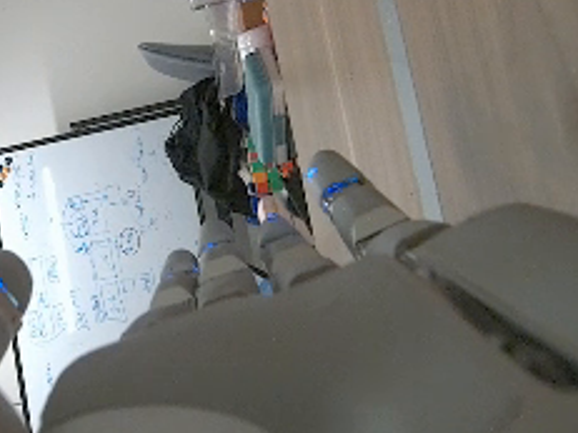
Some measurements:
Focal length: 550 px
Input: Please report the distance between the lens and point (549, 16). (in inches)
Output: 6.5in
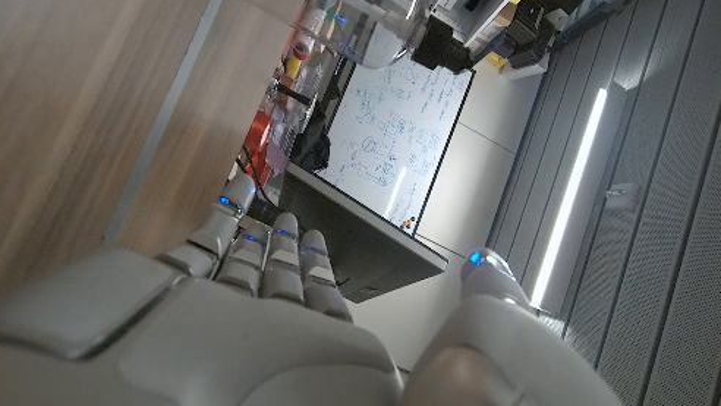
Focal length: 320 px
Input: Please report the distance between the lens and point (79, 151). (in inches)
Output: 6.9in
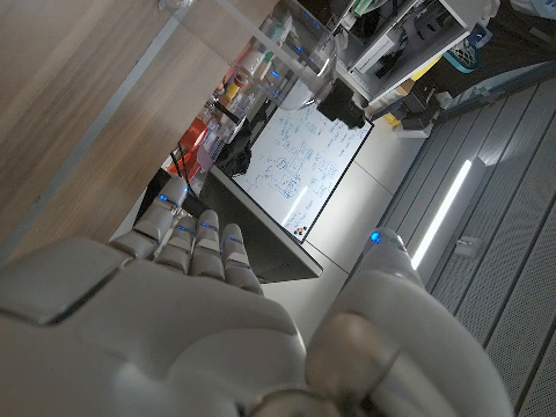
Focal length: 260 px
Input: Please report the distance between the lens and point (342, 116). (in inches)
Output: 9.5in
